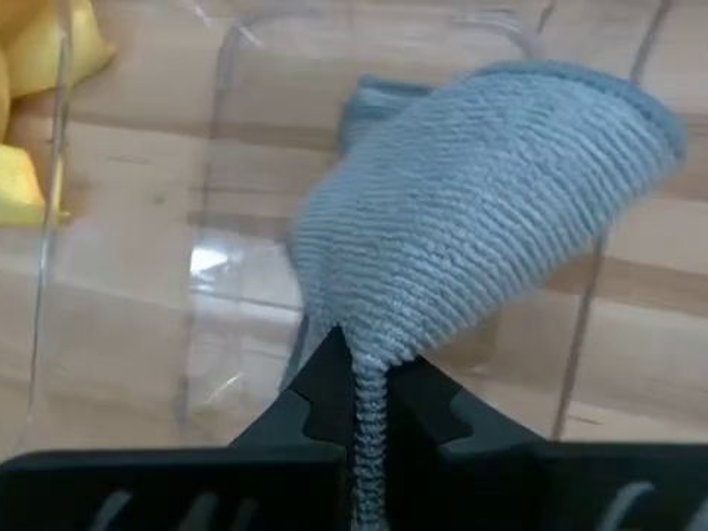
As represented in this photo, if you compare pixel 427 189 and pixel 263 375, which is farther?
pixel 263 375

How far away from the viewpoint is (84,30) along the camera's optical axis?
22.2cm

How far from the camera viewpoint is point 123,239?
24.2 centimetres

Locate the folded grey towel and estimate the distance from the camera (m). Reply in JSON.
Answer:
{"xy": [486, 207], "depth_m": 0.098}

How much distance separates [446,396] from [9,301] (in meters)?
0.284

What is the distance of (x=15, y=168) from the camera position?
0.231 m

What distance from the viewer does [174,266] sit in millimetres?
237

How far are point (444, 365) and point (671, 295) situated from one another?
93mm

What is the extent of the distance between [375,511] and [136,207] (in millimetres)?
206

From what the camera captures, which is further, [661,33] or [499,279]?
[661,33]

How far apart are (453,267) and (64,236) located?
0.237m

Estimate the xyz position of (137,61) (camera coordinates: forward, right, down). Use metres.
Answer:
(0.234, -0.110, -0.104)

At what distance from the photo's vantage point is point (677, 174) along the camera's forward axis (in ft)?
0.634

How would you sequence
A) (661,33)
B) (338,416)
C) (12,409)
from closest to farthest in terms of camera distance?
(338,416)
(661,33)
(12,409)

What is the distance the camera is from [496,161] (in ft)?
0.333

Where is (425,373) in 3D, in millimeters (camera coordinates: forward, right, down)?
(81, 12, 18)

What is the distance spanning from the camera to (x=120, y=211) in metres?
0.242

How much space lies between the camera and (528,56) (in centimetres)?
20.1
